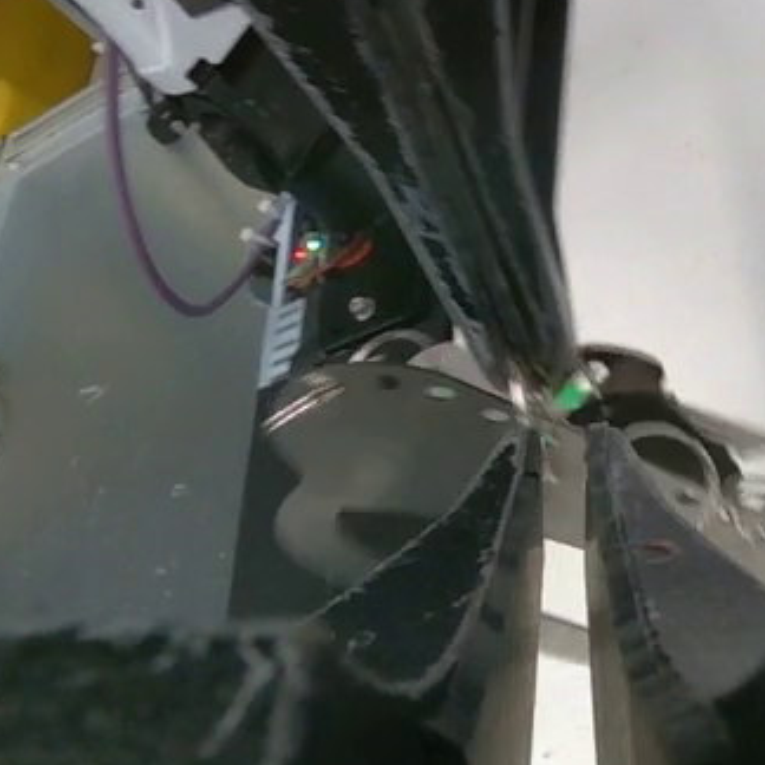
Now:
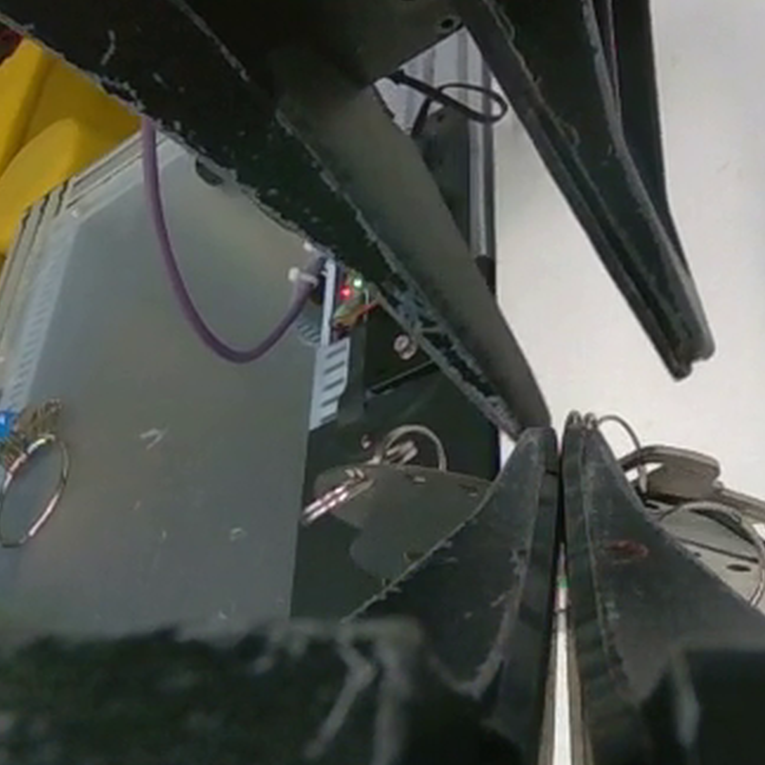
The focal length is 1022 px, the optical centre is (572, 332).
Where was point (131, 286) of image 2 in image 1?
[72, 243]
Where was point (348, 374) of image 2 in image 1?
[301, 334]
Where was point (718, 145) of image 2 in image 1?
[682, 124]
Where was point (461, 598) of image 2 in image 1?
on the gripper
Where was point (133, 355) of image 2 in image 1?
[73, 311]
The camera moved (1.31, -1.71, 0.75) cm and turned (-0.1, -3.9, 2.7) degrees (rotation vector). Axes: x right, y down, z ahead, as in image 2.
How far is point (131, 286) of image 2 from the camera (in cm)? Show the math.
Match in image 1: (72, 243)
Lens distortion: small
With the camera's turn undone = (72, 243) rotated by (0.1, 3.9, -2.7) degrees = (152, 265)
Shift in x = 152 - 131 = 21 px
Pixels from centre = 152 - 572 = -420 px
Depth = (focal length × move right - pixels from centre × move ahead) / shift = (1022 × 1.31 - (-420) × 0.75) / 21 = (1338.82 - (-315)) / 21 = 1653.82 / 21 = 78.8 cm
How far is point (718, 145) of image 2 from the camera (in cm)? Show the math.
Match in image 1: (682, 124)
Lens distortion: small
With the camera's turn undone = (682, 124) rotated by (0.1, 3.9, -2.7) degrees = (743, 114)
Shift in y = 114 - 145 = -31 px
Pixels from centre = 114 - 332 = -218 px
Depth = (focal length × move down - pixels from centre × move ahead) / shift = (1022 × (-1.71) - (-218) × 0.75) / (-31) = (-1747.62 - (-163.5)) / (-31) = -1584.12 / (-31) = 51.1 cm
